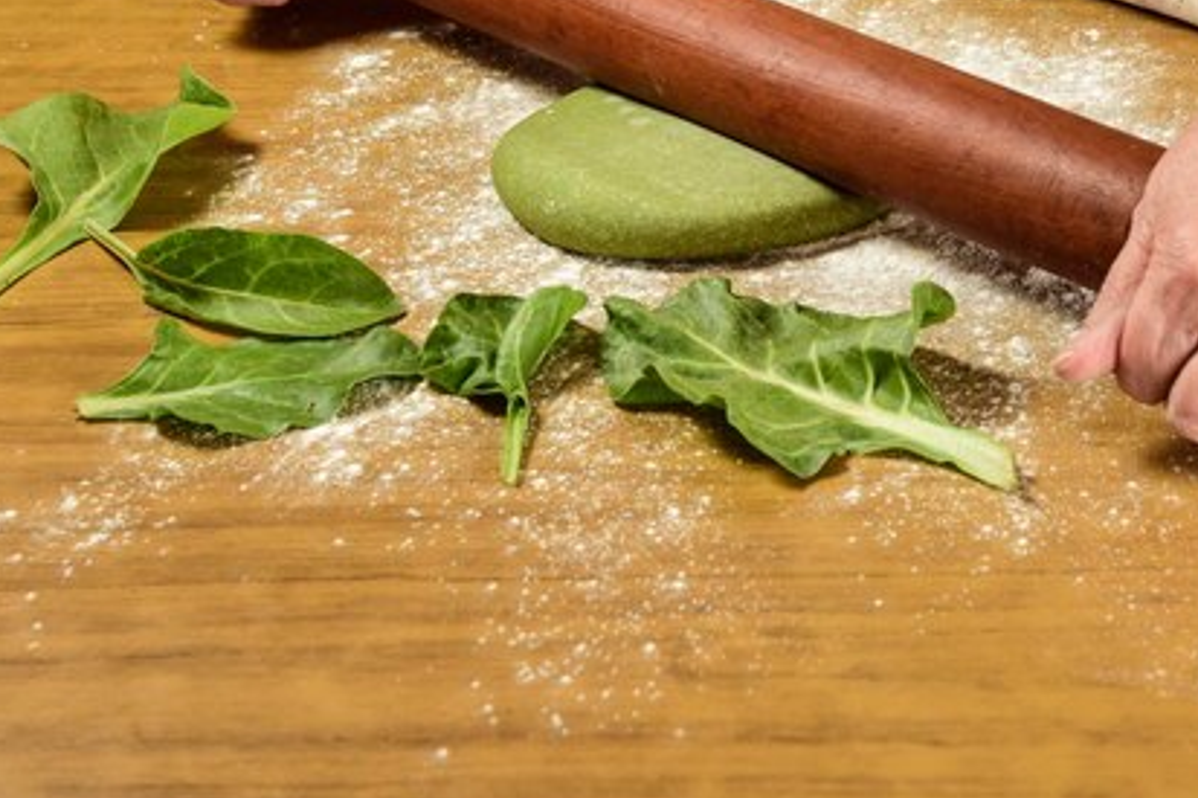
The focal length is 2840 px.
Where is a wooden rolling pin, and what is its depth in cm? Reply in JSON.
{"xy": [764, 71], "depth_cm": 98.5}
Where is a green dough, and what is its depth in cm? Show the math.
Pixel: (657, 187)
Edge pixels: (494, 158), (877, 216)
Apparent span = √((877 - 494)² + (216 - 158)²) = 387 px
Real span ≈ 13.4 cm
Distance from the camera = focal length × real span / apparent span = 2840 × 13.4 / 387 = 98.3 cm
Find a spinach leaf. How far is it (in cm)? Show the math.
Pixel: (796, 375)
Edge pixels: (607, 329), (1010, 454)
Apparent span = √((1010 - 607)² + (454 - 329)²) = 422 px
Real span ≈ 13.2 cm
Distance from the camera = focal length × real span / apparent span = 2840 × 13.2 / 422 = 88.8 cm
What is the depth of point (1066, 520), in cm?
84.3
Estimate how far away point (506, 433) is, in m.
0.874
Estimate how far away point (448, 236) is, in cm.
98.7
